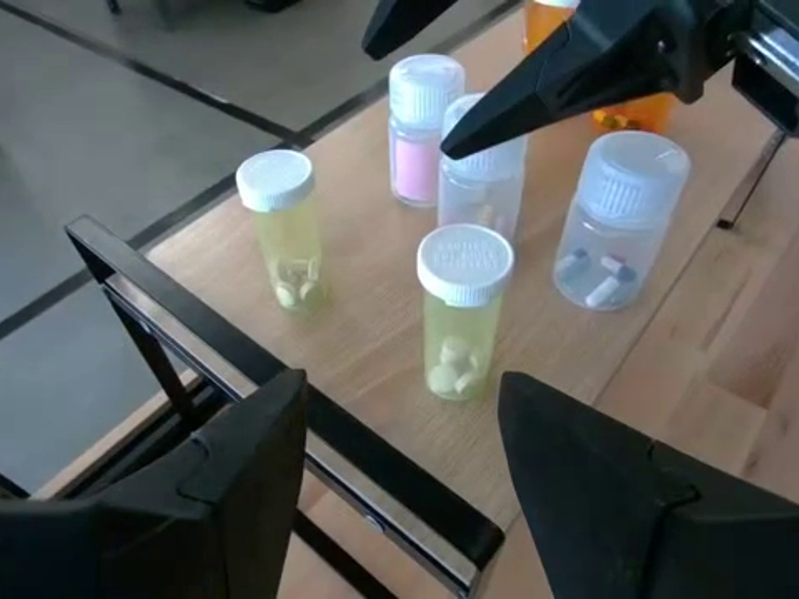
**What's the z-distance of the yellow-green bottle located at column 273, row 175 from the camera (m)?**
0.19m

**Before I pick it up, is the white cap located at column 463, row 252 wider than 0.04m? Answer yes or no.**
no

**How far back from the lens is the white cap located at column 463, row 252 (m)?**
0.15m

